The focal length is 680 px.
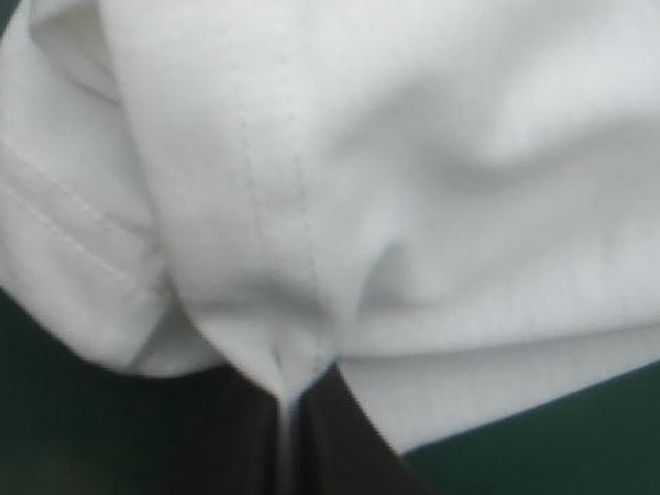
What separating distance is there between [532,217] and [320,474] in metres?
0.075

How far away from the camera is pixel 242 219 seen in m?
0.094

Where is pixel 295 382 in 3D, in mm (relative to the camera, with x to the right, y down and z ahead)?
(-5, 20, 103)

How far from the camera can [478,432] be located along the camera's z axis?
0.136m

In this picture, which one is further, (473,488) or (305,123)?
(473,488)

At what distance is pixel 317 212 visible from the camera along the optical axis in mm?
96

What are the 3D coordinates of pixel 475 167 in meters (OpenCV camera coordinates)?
(0.027, -0.015, 0.128)

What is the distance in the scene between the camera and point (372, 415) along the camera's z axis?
0.431 ft

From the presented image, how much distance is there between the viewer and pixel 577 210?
14.0cm

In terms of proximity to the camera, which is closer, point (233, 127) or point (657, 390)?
point (233, 127)

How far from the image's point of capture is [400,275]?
127mm

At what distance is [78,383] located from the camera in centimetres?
12.7

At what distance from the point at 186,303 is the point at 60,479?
54 mm

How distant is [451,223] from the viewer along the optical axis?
13.0cm

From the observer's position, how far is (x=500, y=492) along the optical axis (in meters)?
0.137

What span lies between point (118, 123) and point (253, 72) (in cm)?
2.6

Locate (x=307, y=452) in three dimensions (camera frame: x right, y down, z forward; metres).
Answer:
(-0.003, 0.028, 0.096)

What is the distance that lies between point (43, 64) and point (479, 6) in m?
0.075

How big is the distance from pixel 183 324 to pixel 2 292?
0.125ft

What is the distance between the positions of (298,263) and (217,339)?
17 millimetres
